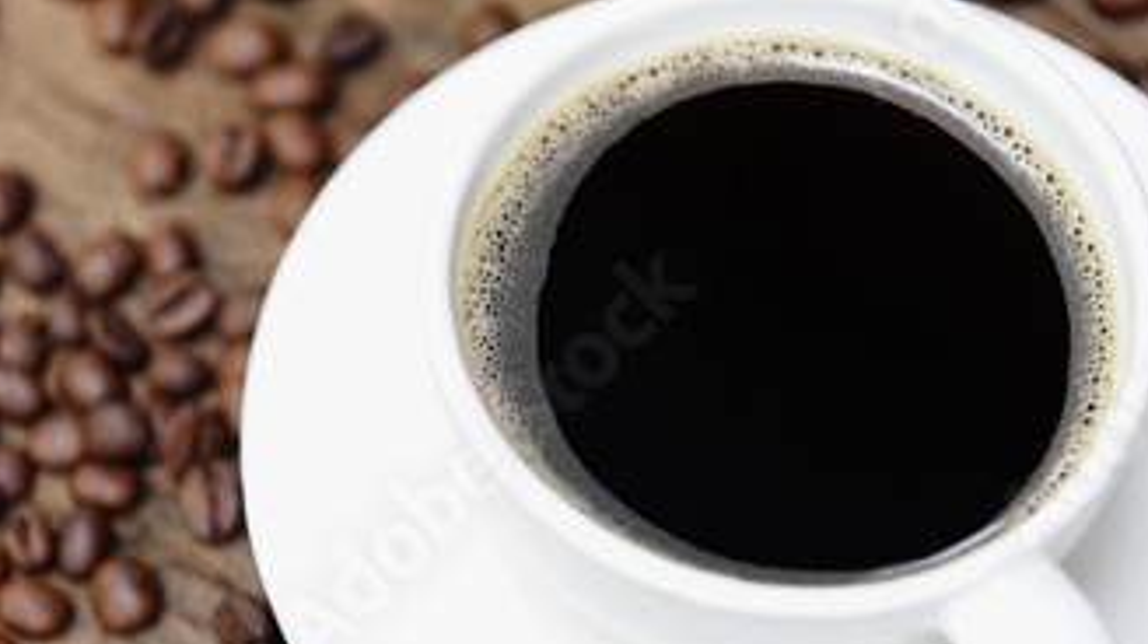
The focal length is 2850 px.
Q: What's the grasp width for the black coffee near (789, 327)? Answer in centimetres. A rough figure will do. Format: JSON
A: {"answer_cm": 8}
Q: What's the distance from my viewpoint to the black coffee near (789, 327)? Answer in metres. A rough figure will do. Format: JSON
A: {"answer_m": 0.37}
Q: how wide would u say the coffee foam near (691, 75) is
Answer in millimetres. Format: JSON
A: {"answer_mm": 83}
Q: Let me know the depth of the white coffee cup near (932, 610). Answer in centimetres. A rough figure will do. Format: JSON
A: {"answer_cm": 33}
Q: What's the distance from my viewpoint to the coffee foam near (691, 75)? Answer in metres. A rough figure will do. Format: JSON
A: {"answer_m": 0.37}
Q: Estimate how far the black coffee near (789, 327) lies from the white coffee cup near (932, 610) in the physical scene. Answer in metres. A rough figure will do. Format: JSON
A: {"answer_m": 0.05}
